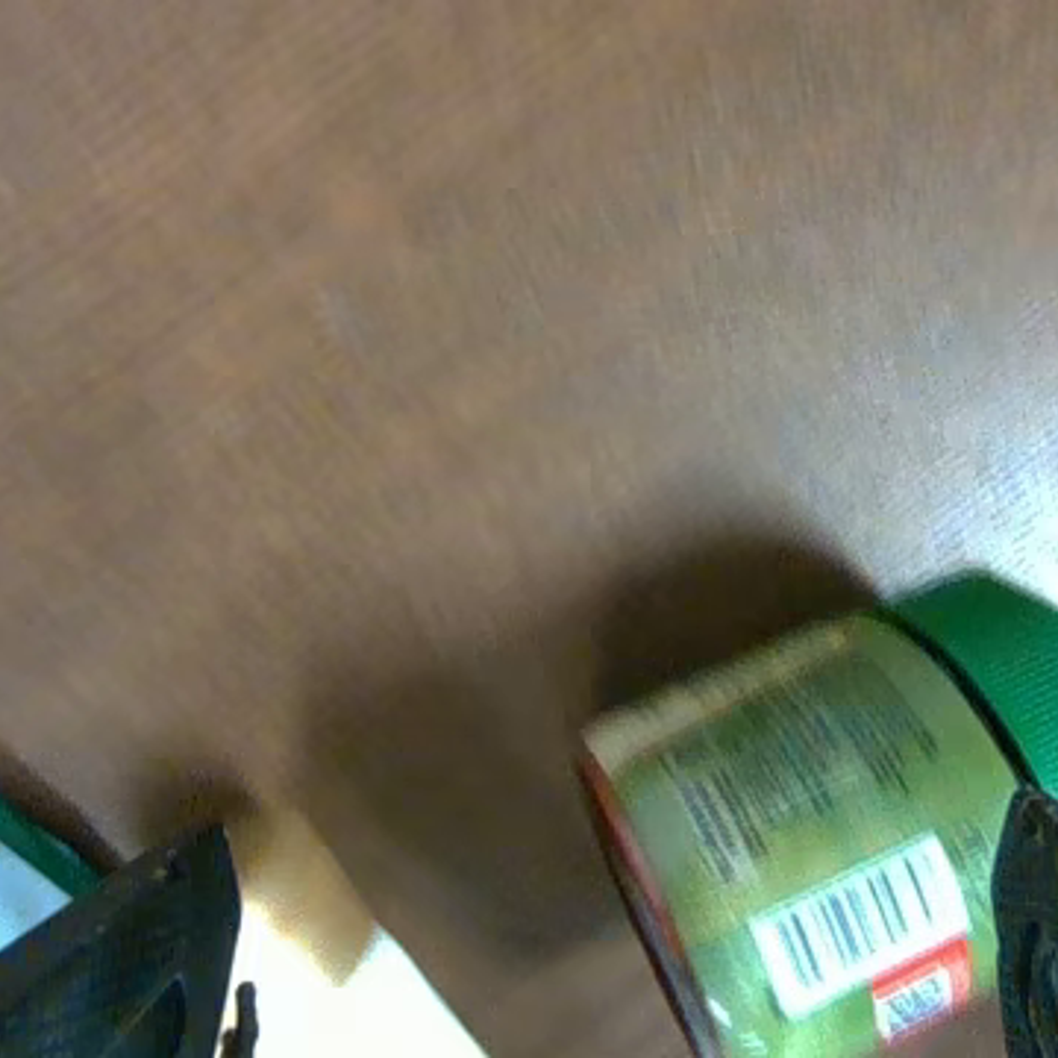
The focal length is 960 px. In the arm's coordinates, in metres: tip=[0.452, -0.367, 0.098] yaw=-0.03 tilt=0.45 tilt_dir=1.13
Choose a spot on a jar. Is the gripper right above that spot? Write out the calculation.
Jar: at (830, 839)
Going straight down, the gripper lands at: (493, 672)
Gap right in the image ≈ 0.044 m
Gap up in the image ≈ -0.014 m
Image right, in the arm's axes = (cos(yaw), sin(yaw)) = (cos(-0.03), sin(-0.03)) = (1.000, -0.030)
Image up, in the arm's axes = (-sin(yaw), cos(yaw)) = (0.030, 1.000)
Move = gap right × image right + gap up × image up = 0.044 × (1.000, -0.030) + (-0.014) × (0.030, 1.000) = (0.044, -0.015) m
Goal = tip + move = (0.452, -0.367) + (0.044, -0.015) = (0.496, -0.382) m
Length of the move = √(0.044² + (-0.015)²) = 0.046 m
Lined up (within 0.02 m)? 0.046 ≥ 0.02, so no
